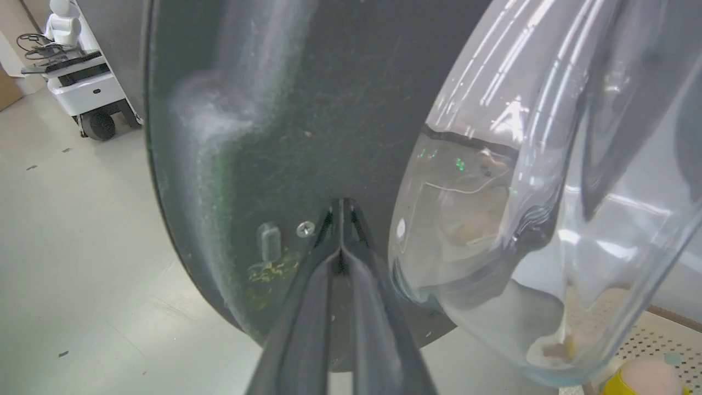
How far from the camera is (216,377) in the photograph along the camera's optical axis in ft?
1.784

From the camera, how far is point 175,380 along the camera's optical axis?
54.1 cm

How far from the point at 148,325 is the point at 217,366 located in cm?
22.4

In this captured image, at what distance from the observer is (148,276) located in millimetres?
745

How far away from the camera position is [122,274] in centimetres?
73.8

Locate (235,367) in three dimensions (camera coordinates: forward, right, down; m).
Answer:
(0.558, -0.237, 0.375)

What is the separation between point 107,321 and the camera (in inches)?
25.17

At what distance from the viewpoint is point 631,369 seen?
0.371 m

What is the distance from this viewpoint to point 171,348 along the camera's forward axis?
59.6cm

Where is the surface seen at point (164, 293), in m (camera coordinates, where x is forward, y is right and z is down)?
(0.710, -0.493, 0.276)

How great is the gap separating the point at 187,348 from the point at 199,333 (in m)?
0.037

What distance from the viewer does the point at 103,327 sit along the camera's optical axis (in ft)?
2.049

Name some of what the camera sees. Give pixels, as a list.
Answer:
- washing machine door [274, 109]
